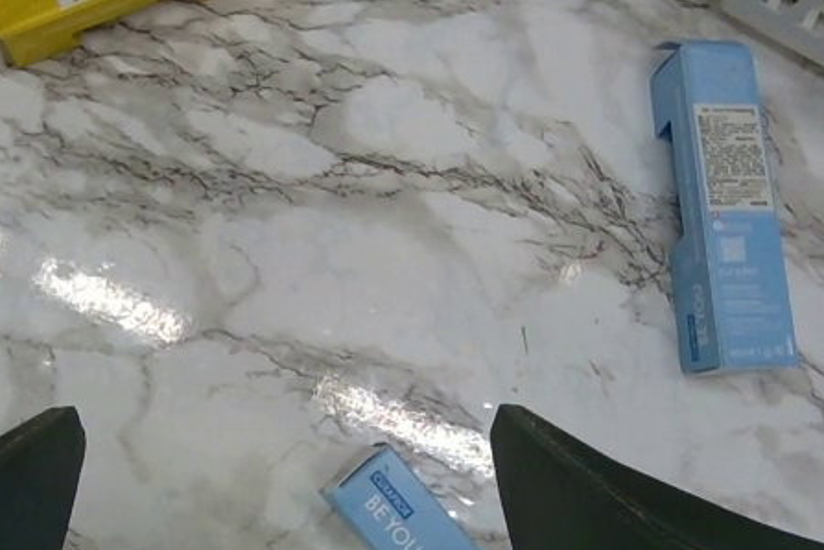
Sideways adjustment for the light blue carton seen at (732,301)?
Best guess: 19.9 centimeters right.
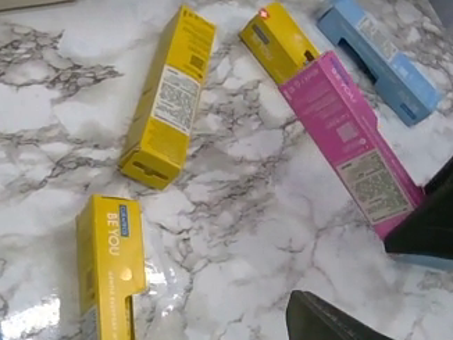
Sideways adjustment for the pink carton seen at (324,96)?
Best guess: 12.7 centimeters right.
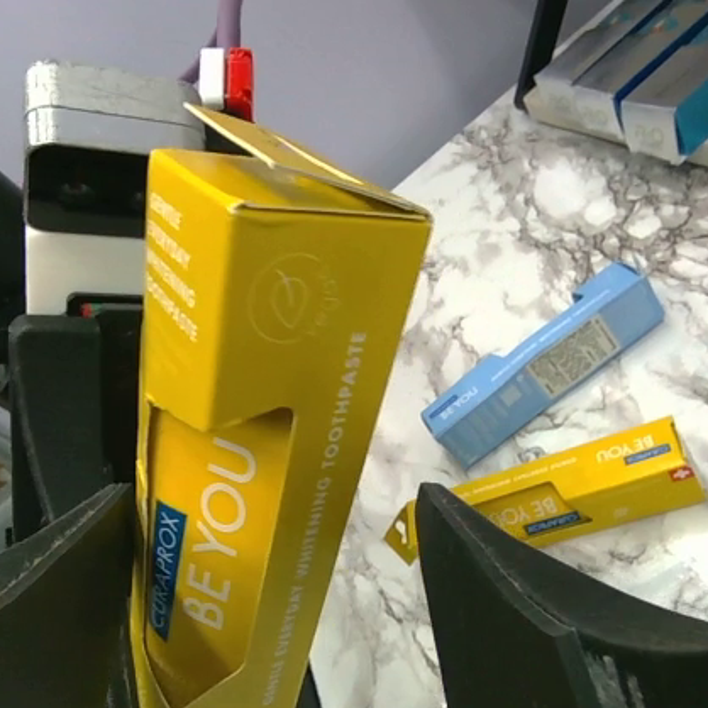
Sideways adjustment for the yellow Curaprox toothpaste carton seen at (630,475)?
Best guess: 17.4 centimeters right.
